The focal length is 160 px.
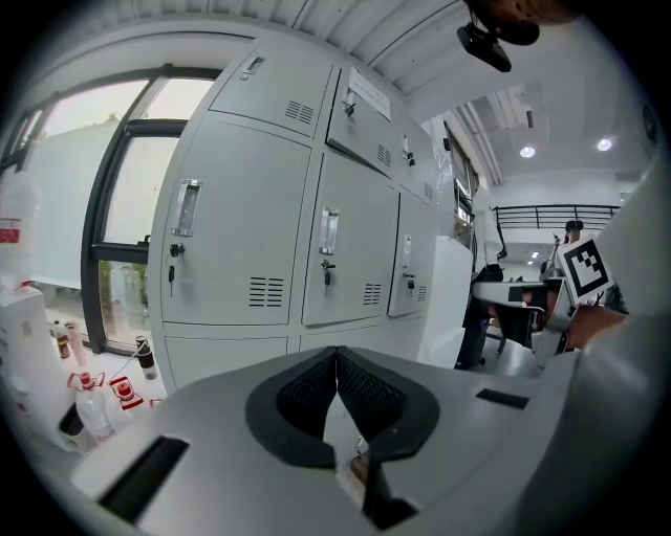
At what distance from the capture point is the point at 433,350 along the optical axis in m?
0.626

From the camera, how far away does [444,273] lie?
0.649 metres

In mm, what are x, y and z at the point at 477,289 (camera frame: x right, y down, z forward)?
(1176, 162, 1038)

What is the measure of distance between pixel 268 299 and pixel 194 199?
0.814 ft

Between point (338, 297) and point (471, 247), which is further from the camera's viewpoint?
point (471, 247)

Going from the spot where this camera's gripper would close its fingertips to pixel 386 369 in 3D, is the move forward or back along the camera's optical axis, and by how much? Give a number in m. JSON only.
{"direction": "back", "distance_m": 0.034}

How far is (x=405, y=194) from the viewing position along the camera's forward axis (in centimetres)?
51.3

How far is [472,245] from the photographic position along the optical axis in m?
1.099

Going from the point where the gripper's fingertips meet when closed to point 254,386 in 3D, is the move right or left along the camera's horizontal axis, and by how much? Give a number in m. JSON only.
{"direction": "left", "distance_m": 0.045}

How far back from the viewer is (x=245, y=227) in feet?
0.917

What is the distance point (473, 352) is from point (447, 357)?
31.48 inches

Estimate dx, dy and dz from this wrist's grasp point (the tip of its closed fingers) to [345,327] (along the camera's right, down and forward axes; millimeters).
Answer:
(22, 105, 310)

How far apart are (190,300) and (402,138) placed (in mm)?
842

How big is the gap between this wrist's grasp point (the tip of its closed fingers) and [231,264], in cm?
26.9

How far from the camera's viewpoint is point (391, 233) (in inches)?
19.10

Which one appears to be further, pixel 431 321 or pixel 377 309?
pixel 431 321

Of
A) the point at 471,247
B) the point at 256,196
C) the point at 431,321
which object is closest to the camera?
the point at 256,196

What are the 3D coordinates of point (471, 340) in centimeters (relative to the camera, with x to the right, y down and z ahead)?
(130.0, 67.8, 115.4)

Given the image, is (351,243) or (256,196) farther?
(351,243)

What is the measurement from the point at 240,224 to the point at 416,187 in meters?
0.633

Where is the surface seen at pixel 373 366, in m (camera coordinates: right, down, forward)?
(0.022, 0.055, 0.080)

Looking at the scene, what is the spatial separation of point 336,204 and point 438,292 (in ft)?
1.973

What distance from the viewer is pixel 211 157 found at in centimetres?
22.5

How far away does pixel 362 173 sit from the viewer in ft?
1.335

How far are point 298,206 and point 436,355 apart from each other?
0.870m

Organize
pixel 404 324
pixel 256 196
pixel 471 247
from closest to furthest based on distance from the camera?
pixel 256 196, pixel 404 324, pixel 471 247

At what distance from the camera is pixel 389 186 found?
0.469 meters
